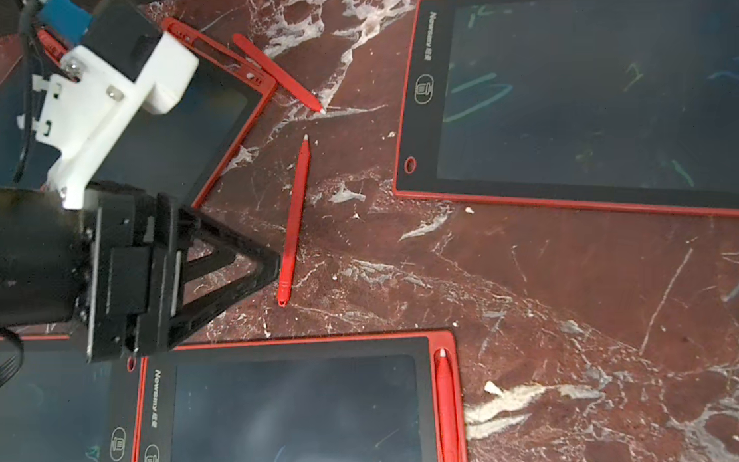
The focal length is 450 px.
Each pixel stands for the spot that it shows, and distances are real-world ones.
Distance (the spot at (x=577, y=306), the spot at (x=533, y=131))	0.103 metres
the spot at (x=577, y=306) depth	0.260 metres
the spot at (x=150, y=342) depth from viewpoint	0.191 metres
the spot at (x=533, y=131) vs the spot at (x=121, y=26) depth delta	0.091 metres
